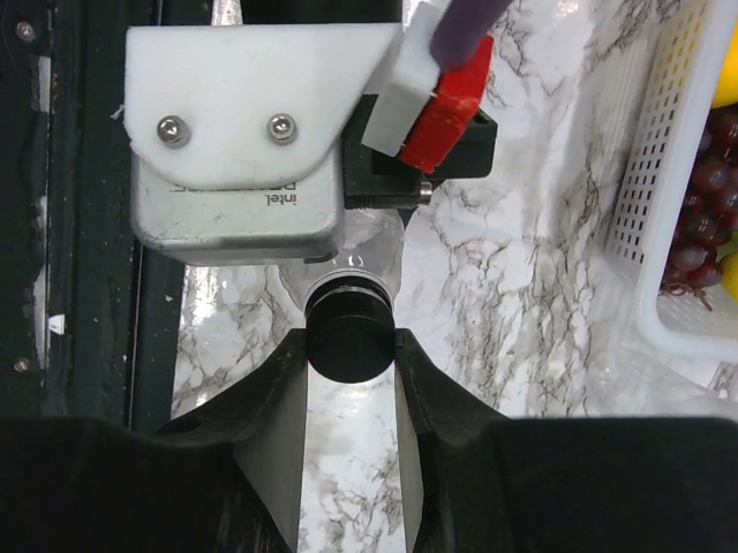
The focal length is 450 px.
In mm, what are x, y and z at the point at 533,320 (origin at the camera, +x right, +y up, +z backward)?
(137, -36, -384)

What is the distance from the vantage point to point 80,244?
33.6 cm

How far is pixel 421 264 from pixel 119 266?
0.764 feet

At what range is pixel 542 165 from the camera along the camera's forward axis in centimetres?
35.3

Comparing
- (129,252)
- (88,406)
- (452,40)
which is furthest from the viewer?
(88,406)

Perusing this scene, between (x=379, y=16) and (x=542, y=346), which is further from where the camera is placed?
(x=542, y=346)

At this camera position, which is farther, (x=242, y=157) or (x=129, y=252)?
(x=129, y=252)

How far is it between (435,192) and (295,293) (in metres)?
0.204

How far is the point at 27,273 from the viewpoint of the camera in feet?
1.089

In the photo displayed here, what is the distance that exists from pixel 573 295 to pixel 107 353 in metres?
0.385

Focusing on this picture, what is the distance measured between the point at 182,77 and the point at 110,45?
0.957 feet

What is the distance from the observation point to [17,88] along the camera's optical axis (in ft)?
0.993

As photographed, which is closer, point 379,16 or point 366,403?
point 379,16

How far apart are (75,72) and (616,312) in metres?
0.457

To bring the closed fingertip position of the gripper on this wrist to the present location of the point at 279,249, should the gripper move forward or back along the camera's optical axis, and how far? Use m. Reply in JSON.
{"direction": "back", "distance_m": 0.058}

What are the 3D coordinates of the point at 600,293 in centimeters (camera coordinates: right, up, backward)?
(19.4, -1.2, -38.4)

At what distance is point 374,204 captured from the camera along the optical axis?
94mm

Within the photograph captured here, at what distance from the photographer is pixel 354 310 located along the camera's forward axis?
5.49 inches

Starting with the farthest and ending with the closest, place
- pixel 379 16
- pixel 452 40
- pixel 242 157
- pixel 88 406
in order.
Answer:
1. pixel 88 406
2. pixel 379 16
3. pixel 242 157
4. pixel 452 40

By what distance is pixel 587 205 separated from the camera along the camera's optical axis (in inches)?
14.34

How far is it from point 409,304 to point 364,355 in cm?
23.0

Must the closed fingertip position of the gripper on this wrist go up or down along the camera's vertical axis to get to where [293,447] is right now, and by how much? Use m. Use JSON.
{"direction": "down", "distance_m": 0.018}

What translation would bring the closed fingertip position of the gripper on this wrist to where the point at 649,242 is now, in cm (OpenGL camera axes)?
(17.0, 4.1, -11.5)

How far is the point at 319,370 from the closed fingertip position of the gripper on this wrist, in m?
0.015

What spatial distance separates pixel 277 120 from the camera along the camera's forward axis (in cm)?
8.3

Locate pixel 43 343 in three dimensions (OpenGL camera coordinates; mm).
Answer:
(-255, -50, -346)

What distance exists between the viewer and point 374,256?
163 millimetres
